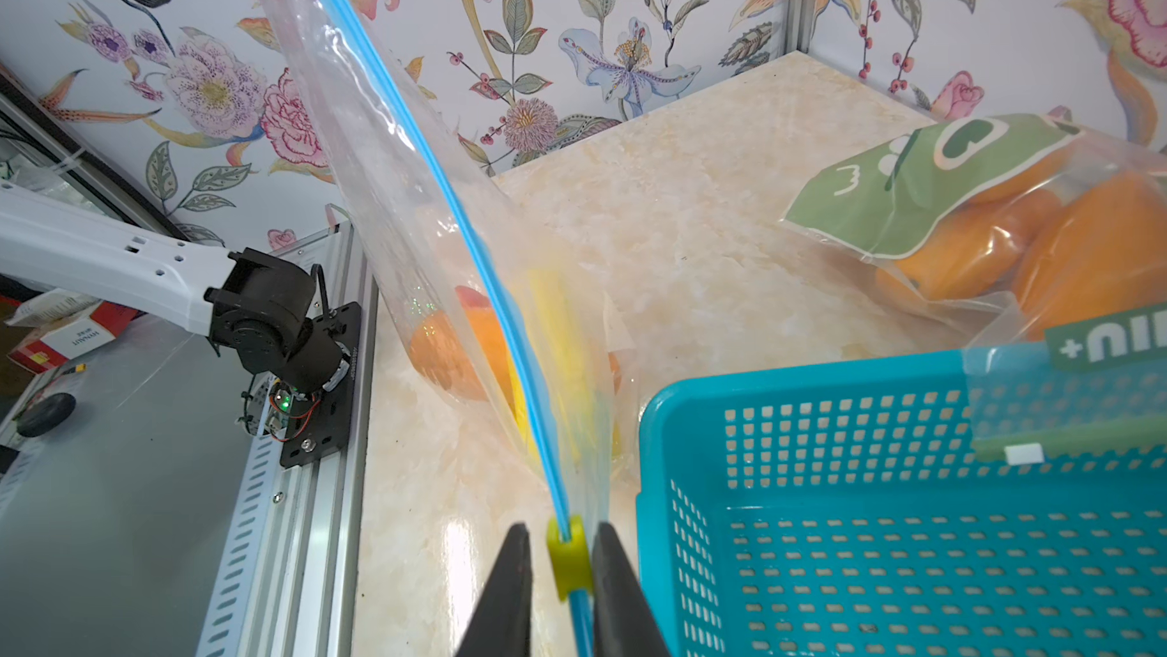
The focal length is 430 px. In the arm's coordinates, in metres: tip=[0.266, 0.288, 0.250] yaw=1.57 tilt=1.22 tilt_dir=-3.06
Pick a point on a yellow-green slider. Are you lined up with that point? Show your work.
Yellow-green slider: pixel (569, 567)
Where the gripper would land if lowered straight down: (570, 554)
Gap right in the picture ≈ 0.002 m
Gap up in the picture ≈ -0.005 m
Picture right, in the arm's axes = (cos(yaw), sin(yaw)) = (cos(1.57), sin(1.57)) = (0.001, 1.000)
Picture up, in the arm's axes = (-sin(yaw), cos(yaw)) = (-1.000, 0.001)
Move = gap right * picture right + gap up * picture up = 0.002 * (0.001, 1.000) + (-0.005) * (-1.000, 0.001) = (0.005, 0.002) m
New position = tip + move = (0.266, 0.288) + (0.005, 0.002) = (0.271, 0.290) m
Distance to move = sqrt(0.005^2 + 0.002^2) = 0.005 m
Lined up (within 0.02 m)? 0.005 < 0.02, so yes
